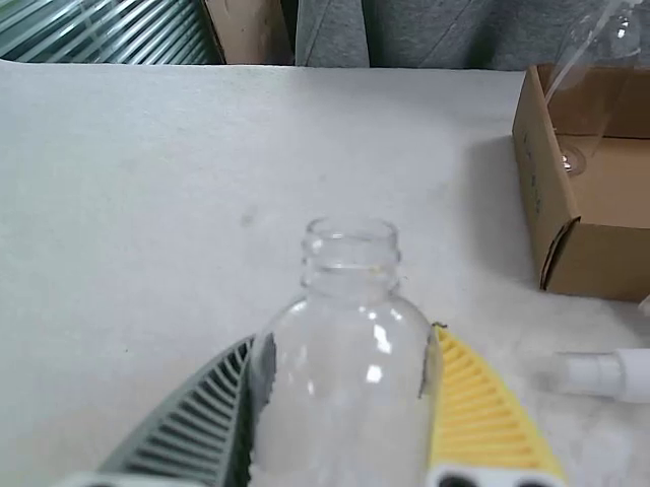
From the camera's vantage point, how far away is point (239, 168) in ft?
1.185

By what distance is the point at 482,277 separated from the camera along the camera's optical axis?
0.265 m

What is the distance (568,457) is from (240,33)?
5.857ft

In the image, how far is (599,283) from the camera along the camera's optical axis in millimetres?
237

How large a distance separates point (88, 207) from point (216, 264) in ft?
0.419

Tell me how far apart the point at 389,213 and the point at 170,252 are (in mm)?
149

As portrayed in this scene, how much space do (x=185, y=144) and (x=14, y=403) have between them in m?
0.230

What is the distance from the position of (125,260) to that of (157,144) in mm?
133

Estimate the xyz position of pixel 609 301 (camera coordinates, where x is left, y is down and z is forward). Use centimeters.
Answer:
(-15.0, 3.1, 24.5)

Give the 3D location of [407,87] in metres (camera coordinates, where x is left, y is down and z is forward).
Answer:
(-0.074, -0.142, 0.420)

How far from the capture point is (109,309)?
0.277 m

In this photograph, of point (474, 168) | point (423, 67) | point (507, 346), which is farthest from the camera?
point (423, 67)

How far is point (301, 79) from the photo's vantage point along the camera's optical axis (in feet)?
1.486

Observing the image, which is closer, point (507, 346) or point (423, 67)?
point (507, 346)

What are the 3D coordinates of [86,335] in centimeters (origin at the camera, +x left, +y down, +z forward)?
(13.9, 5.3, 26.6)

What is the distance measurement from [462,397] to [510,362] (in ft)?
0.386

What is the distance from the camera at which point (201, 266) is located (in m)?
0.293

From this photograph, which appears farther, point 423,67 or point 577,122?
point 423,67

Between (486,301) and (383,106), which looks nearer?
(486,301)

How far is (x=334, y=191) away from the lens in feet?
1.085

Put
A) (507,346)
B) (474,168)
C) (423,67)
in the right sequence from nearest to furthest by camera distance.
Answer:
(507,346) → (474,168) → (423,67)

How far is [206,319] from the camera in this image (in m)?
0.265

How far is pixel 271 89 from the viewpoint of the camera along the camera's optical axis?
0.443 m
